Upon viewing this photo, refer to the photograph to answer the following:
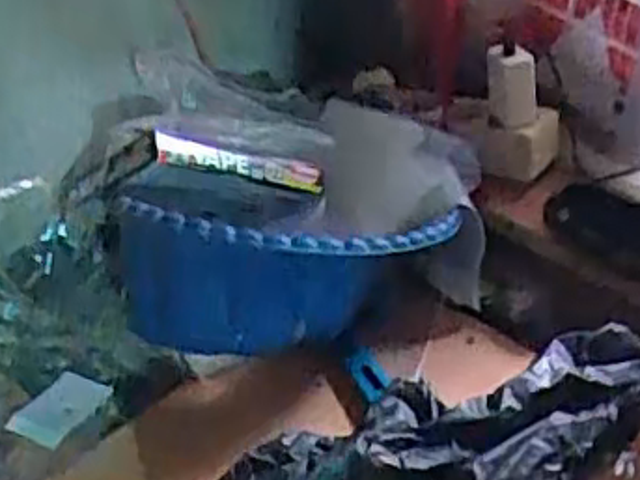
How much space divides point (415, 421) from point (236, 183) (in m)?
0.223

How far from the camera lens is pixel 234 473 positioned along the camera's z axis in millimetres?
623

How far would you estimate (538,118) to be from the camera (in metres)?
0.822

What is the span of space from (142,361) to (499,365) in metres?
0.269

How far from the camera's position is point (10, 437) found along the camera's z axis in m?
0.725

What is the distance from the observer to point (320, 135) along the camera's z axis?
2.563 ft

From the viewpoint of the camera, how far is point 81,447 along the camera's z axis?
0.722 meters

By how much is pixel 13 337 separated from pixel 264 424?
0.704ft

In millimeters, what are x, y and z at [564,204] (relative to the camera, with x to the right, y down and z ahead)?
(179, -25, 766)

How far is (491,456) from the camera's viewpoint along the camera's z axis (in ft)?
1.815

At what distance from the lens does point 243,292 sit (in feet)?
2.269

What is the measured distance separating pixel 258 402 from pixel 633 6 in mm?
400

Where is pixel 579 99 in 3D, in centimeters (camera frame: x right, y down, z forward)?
(20.4, -10.8, 83.2)

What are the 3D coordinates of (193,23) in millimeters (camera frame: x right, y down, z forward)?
(-98, -167, 857)

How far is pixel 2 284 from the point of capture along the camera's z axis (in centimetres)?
79.8

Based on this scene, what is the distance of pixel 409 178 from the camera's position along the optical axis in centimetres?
78.1
